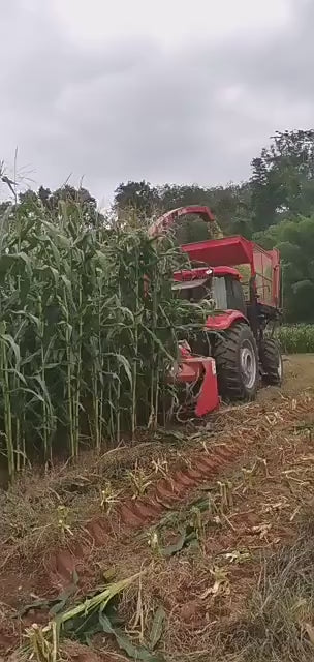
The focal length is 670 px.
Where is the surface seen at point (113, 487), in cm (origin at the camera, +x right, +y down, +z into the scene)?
(-26, 92, 391)

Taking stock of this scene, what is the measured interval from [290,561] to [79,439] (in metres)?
2.50

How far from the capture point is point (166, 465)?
426cm

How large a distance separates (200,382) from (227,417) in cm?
44

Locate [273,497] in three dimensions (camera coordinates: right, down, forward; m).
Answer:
(0.61, 0.87, 3.51)

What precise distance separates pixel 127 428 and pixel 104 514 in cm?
191

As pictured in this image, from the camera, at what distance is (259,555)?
8.77 feet

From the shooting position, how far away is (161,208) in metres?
6.41

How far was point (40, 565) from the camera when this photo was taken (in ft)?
9.45

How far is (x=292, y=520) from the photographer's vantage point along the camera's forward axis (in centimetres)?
308

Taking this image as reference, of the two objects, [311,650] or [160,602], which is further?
[160,602]

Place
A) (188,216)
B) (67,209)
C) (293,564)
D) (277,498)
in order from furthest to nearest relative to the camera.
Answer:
(188,216)
(67,209)
(277,498)
(293,564)

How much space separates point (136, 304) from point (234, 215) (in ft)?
111

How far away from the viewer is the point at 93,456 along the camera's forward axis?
14.8 ft

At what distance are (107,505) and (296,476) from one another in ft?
3.79

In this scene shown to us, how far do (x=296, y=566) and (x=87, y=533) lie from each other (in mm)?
1145

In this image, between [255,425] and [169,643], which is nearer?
[169,643]

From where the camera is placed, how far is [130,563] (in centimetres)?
273

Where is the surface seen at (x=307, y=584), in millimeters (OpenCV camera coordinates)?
(500, 843, 2219)

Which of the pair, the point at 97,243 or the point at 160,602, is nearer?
the point at 160,602

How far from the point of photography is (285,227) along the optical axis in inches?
983

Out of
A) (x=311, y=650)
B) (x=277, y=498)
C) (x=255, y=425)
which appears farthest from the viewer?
(x=255, y=425)

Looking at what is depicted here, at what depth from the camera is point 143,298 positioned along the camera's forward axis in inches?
207
